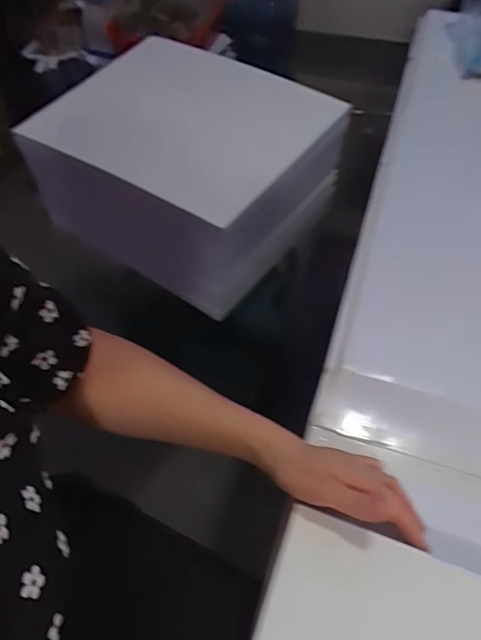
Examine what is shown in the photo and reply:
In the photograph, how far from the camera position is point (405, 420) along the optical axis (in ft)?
1.616

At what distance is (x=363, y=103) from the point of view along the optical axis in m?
2.231

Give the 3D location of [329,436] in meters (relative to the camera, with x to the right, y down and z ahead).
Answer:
(0.093, 0.122, 0.503)

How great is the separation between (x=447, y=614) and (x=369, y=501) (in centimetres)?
10.3

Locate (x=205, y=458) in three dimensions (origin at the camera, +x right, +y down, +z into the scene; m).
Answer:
(-0.049, 0.195, 0.679)

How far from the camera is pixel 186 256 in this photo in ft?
2.421

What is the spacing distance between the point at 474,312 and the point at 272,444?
1.801ft

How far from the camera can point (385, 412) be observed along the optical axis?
49.5 centimetres

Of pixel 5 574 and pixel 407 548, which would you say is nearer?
pixel 5 574

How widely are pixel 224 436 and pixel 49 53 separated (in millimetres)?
1597

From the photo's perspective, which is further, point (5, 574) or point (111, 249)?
point (111, 249)

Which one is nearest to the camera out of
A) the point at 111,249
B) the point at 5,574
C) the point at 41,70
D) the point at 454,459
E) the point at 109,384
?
the point at 5,574

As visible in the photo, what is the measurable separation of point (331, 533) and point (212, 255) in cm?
41.8

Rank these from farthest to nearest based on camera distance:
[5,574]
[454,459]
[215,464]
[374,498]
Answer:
1. [215,464]
2. [454,459]
3. [374,498]
4. [5,574]

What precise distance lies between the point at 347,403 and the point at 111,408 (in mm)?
239

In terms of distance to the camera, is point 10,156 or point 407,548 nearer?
point 407,548

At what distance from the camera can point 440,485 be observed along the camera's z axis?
1.564 feet

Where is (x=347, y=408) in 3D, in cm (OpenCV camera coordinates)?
(11.1, 9.2, 50.0)

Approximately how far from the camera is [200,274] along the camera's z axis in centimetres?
75.3

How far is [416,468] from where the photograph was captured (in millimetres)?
483

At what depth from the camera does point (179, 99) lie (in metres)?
0.937

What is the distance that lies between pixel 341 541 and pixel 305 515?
0.036 m

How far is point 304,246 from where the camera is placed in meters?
1.356
